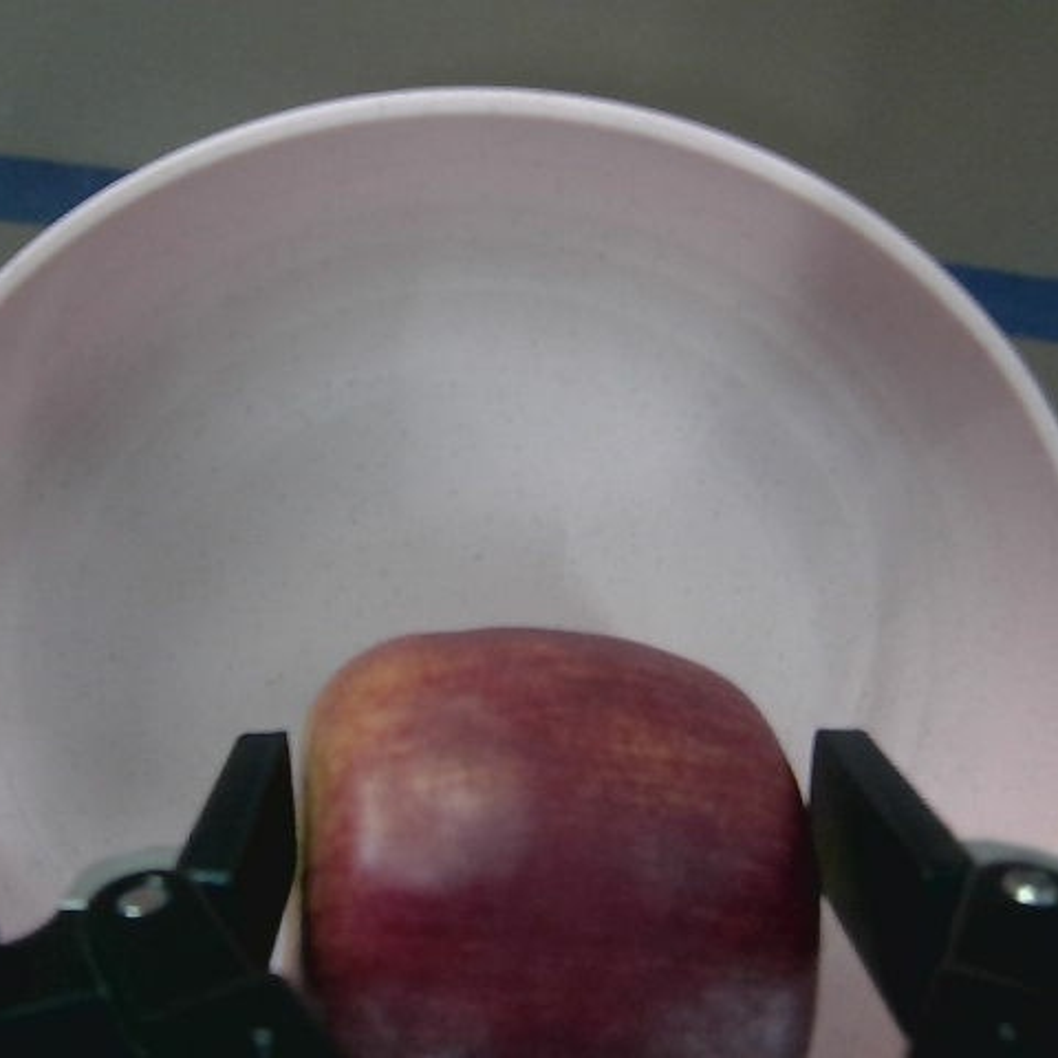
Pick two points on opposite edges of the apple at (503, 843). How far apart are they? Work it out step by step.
Physical size ≈ 6.0 cm
Edge pixels: (305, 843), (810, 843)
Apparent size = 810 - 305 = 505 px
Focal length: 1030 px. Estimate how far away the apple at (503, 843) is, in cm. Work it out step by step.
Distance = focal length * physical size / apparent size = 1030 * 6.0 / 505 = 12.2 cm
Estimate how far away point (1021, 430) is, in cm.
14.3
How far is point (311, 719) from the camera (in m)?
0.140
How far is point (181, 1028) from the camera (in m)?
0.082
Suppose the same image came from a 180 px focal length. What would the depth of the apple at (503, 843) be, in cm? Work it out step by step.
Distance = focal length * physical size / apparent size = 180 * 6.0 / 505 = 2.1 cm
